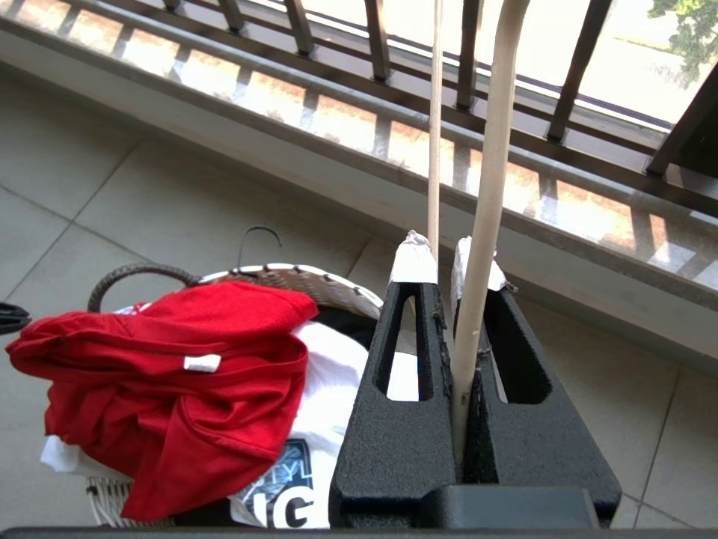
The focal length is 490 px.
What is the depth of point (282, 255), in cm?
94.1
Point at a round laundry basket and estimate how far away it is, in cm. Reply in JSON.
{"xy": [331, 290], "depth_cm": 54.8}
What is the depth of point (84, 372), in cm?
42.4
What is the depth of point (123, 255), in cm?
96.8
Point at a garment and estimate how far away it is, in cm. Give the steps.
Position in the image: (185, 427)
Edge pixels: (46, 429), (304, 376)
Apparent size = √((304 - 46)² + (429 - 376)²) = 263 px
True size ≈ 24.5 cm
Depth = focal length · true size / apparent size = 490 · 24.5 / 263 = 45.6 cm
